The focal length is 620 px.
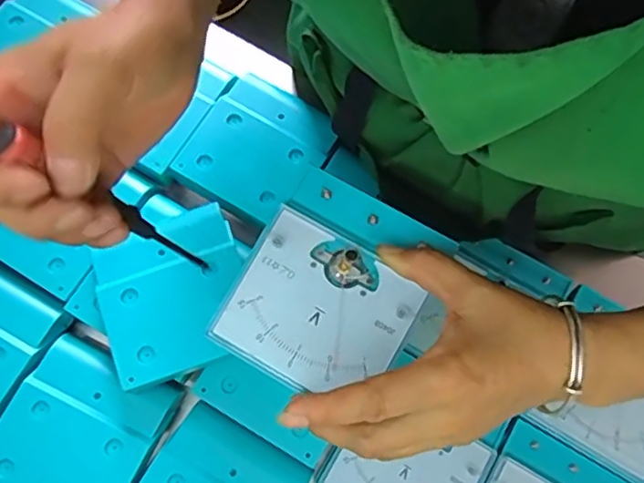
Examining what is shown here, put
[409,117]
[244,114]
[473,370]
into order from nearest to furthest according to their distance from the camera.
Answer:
[473,370] < [409,117] < [244,114]

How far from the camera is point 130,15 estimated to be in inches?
10.21

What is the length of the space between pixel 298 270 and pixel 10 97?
16.5 centimetres

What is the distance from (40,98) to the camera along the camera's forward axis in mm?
248

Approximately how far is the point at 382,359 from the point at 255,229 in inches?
9.12

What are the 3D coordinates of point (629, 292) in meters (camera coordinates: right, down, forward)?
(0.269, 0.044, 0.540)

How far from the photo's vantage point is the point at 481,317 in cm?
30.2

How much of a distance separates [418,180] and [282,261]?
0.474 ft

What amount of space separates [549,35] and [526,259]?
0.296 m

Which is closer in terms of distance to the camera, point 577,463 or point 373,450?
point 373,450

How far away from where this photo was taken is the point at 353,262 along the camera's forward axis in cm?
34.0

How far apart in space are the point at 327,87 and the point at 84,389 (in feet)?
0.908

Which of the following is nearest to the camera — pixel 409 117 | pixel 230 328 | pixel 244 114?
pixel 230 328

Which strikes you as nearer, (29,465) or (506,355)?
(506,355)

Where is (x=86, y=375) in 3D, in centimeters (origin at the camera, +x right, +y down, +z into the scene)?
(-17.0, 9.6, 44.5)

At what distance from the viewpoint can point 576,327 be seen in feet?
1.002

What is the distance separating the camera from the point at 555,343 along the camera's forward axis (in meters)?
0.298

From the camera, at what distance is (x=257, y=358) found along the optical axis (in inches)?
13.27

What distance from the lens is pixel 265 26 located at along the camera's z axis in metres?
0.547

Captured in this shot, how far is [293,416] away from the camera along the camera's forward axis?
27.7 centimetres

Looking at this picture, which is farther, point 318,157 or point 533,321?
point 318,157

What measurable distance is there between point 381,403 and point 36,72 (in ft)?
0.658

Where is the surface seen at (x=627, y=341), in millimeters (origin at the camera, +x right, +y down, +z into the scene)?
(152, 50, 307)
